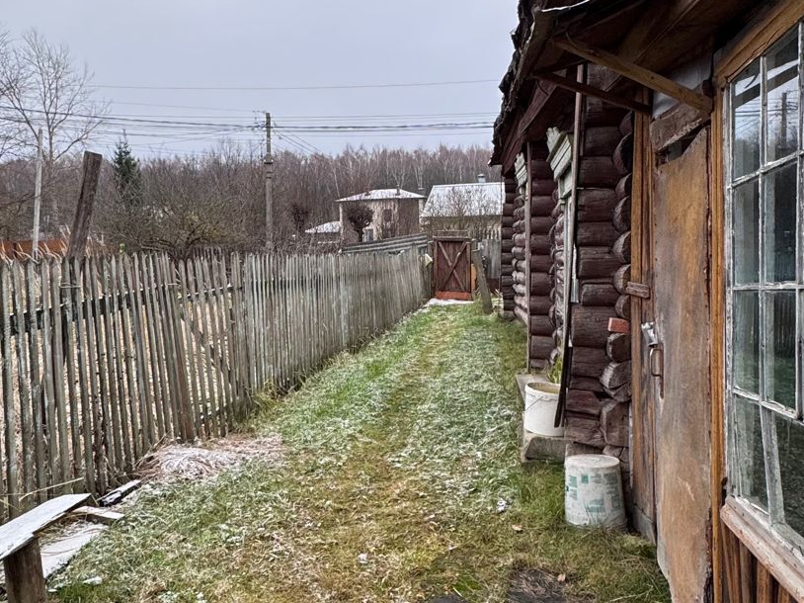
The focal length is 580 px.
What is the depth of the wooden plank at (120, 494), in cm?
382.8
